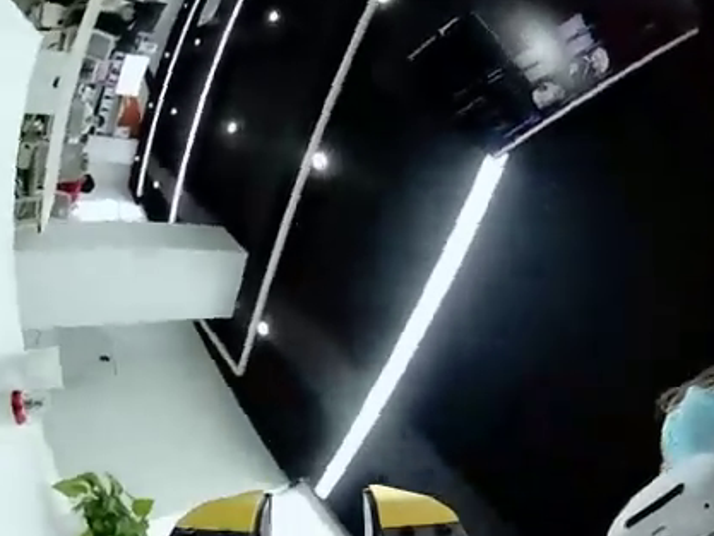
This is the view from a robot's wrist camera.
> Point column 96, row 276: less than 3.5 feet from camera? True or false?
False.
> point column 576, row 213 or the potted plant at column 108, row 519 nearer to camera
The potted plant at column 108, row 519 is nearer the lens.
> Does point column 216, row 218 sit beyond the 30 feet mark from the camera? True or false?
False.
> Is point column 336, row 238 set back farther from the camera than point column 91, row 189? True or false?
False.
> Find the depth of point column 555, row 345. Use feet. A rough figure will do.
The depth is 6 feet.
> What's the range from the camera to point column 406, row 422? Use feet. A rough figure will do.
Close to 7 feet.
> How far is it from the potted plant at column 108, row 519 over to point column 336, row 238? Use feet. A rough figure will do.
About 8 feet, straight-line.
> Straight-line distance, point column 576, row 213 to point column 91, row 189? Use feet. A rough figure will do.
Close to 16 feet.
